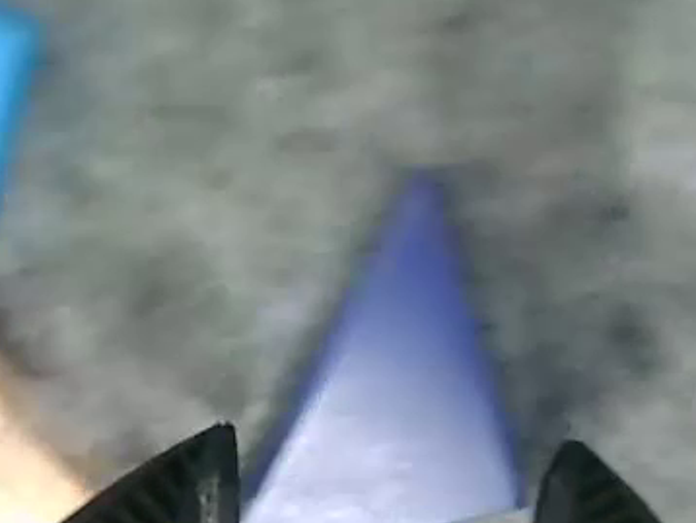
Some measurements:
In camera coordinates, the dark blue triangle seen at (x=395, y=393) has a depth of 11.5cm.
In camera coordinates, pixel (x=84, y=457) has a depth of 12.2cm.
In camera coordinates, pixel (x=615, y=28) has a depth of 10.3cm.
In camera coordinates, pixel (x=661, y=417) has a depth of 12.1cm.
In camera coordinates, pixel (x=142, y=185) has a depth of 11.1cm.
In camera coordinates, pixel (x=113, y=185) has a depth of 11.1cm.
